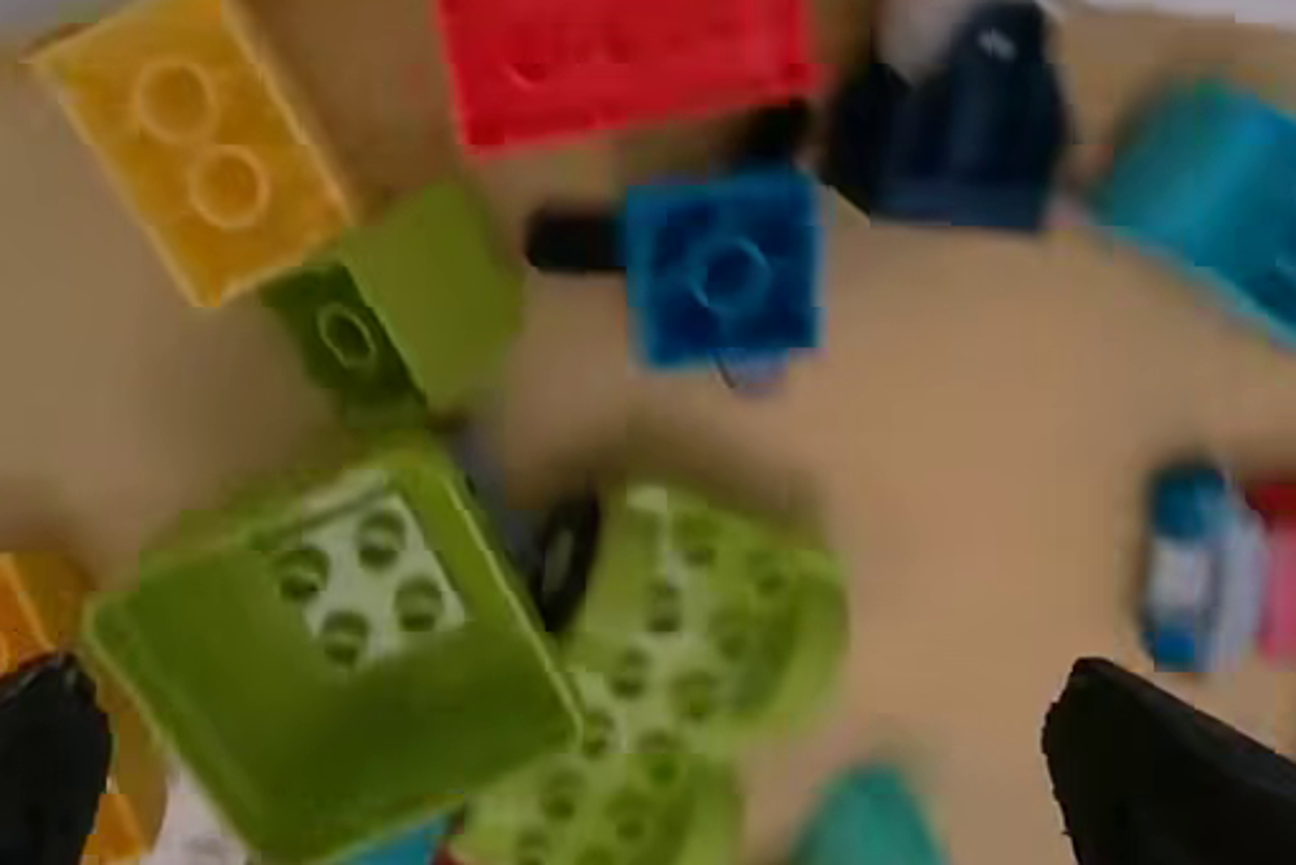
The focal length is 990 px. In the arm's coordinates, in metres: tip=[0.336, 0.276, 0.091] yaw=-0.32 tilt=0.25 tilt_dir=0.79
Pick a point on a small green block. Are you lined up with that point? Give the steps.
Small green block: at (432, 298)
Where the gripper would land: (507, 397)
Gap right in the picture ~ -0.014 m
Gap up in the picture ~ 0.025 m
Picture right, in the arm's axes = (cos(yaw), sin(yaw)) = (cos(-0.32), sin(-0.32)) = (0.949, -0.315)
Picture up, in the arm's axes = (-sin(yaw), cos(yaw)) = (0.315, 0.949)
Move = gap right * picture right + gap up * picture up = -0.014 * (0.949, -0.315) + 0.025 * (0.315, 0.949) = (-0.005, 0.028) m
Target = tip + move = (0.336, 0.276) + (-0.005, 0.028) = (0.331, 0.304) m
Distance to move = sqrt((-0.005)**2 + 0.028**2) = 0.028 m
Lined up (within 0.02 m)? 0.028 >= 0.02, so no
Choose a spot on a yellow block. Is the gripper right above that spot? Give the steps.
Yellow block: at (196, 140)
Where the gripper would land: (507, 397)
Gap right in the picture ~ -0.052 m
Gap up in the picture ~ 0.052 m
Picture right, in the arm's axes = (cos(yaw), sin(yaw)) = (cos(-0.32), sin(-0.32)) = (0.949, -0.315)
Picture up, in the arm's axes = (-sin(yaw), cos(yaw)) = (0.315, 0.949)
Move = gap right * picture right + gap up * picture up = -0.052 * (0.949, -0.315) + 0.052 * (0.315, 0.949) = (-0.033, 0.066) m
Target = tip + move = (0.336, 0.276) + (-0.033, 0.066) = (0.303, 0.342) m
Distance to move = sqrt((-0.033)**2 + 0.066**2) = 0.074 m
Lined up (within 0.02 m)? 0.074 >= 0.02, so no
